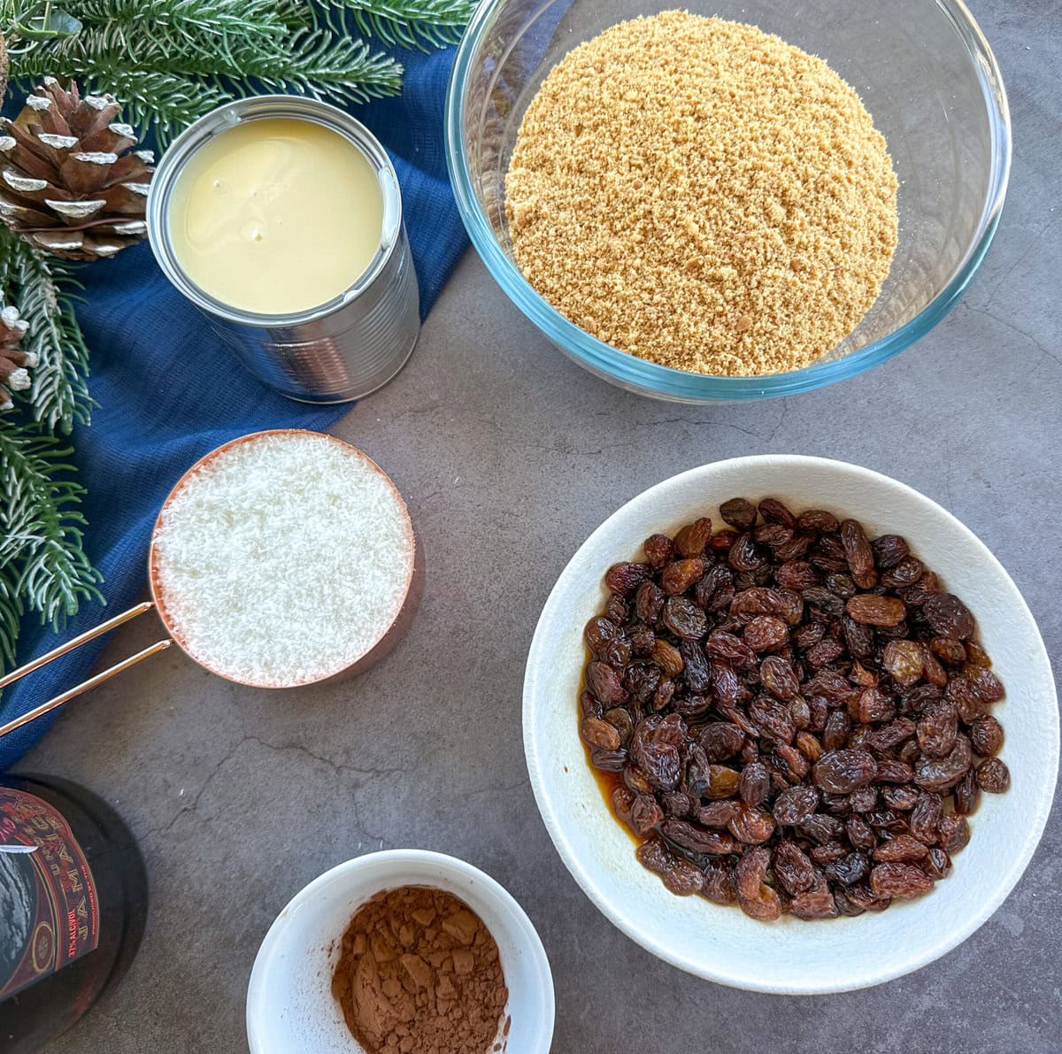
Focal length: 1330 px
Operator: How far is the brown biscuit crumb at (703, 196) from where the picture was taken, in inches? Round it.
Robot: The camera is 16 inches from the brown biscuit crumb at (703, 196).
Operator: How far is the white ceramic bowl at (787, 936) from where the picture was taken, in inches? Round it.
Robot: The camera is 16 inches from the white ceramic bowl at (787, 936).
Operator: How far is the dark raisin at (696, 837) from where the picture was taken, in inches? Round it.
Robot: The camera is 16 inches from the dark raisin at (696, 837).
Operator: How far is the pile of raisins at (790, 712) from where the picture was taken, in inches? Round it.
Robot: The camera is 16 inches from the pile of raisins at (790, 712).
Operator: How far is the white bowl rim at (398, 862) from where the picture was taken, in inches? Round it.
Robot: The camera is 16 inches from the white bowl rim at (398, 862).
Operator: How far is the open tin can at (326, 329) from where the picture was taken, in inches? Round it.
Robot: The camera is 16 inches from the open tin can at (326, 329).
